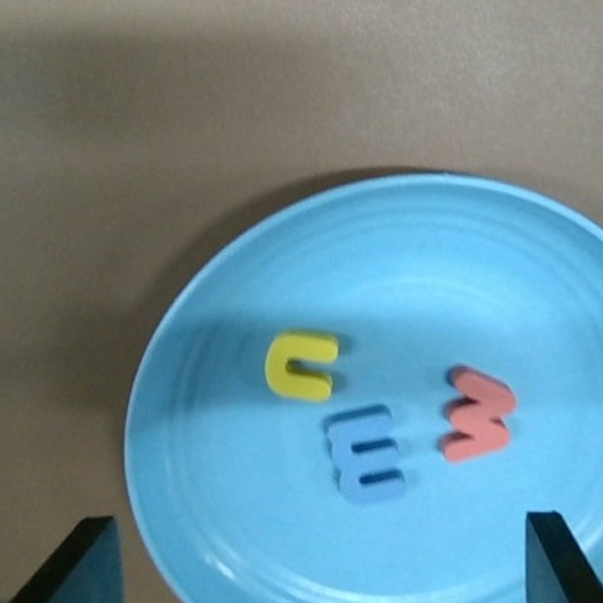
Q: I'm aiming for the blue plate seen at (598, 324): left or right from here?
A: Right.
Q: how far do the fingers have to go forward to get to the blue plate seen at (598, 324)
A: 8.4 centimeters.
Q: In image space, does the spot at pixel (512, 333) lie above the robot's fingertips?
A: Yes.
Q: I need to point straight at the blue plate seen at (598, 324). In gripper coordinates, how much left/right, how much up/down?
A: Right by 9.3 centimeters and up by 3.2 centimeters.
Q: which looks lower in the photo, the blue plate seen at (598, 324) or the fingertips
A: The fingertips.
